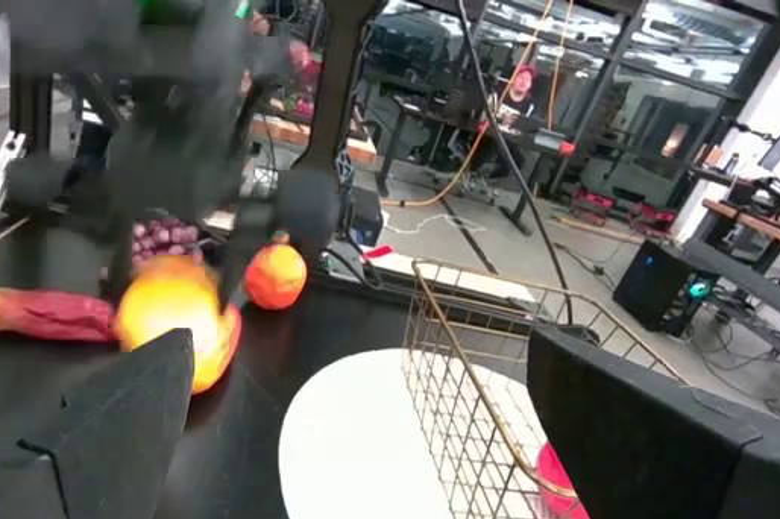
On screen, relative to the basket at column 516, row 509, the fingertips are higher.
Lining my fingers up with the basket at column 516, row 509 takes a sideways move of 6 in to the right.
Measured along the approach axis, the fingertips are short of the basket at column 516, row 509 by 8 in.
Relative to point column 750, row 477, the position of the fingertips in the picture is higher.
